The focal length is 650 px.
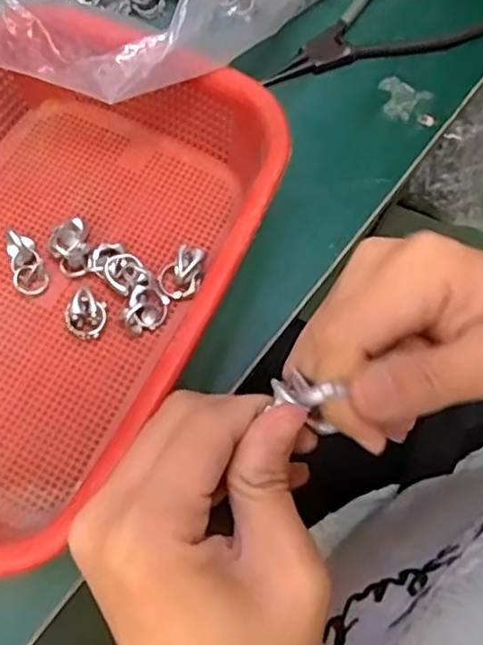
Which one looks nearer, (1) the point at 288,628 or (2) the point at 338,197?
(1) the point at 288,628

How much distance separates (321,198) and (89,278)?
153 mm

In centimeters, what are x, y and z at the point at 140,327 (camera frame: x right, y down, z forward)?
(-5.9, 0.2, 37.2)

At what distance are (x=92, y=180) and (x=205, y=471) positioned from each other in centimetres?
27.8

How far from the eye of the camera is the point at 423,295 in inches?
7.77

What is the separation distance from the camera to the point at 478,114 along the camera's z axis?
110.8cm

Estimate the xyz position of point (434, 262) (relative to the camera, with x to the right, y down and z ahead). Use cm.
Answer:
(5.8, -1.9, 20.1)

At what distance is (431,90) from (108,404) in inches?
12.08

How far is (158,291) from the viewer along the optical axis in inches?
14.86

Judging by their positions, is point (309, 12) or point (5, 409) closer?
point (5, 409)

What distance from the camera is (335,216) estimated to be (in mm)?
409

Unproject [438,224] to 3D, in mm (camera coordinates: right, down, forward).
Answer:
(372, -190, 1270)

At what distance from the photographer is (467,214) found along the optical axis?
122.2 cm

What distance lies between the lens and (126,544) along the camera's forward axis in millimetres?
167

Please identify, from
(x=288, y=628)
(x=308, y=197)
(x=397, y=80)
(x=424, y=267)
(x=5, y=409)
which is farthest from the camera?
(x=397, y=80)

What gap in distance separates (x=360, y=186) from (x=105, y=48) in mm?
180

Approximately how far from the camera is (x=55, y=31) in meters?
0.357

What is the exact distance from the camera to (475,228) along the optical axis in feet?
4.060

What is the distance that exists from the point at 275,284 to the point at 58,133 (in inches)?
7.05

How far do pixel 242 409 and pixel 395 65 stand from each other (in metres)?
0.353

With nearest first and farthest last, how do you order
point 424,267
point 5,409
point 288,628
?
point 288,628 → point 424,267 → point 5,409

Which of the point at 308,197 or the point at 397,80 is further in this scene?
the point at 397,80

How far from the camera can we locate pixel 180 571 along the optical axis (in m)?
0.169
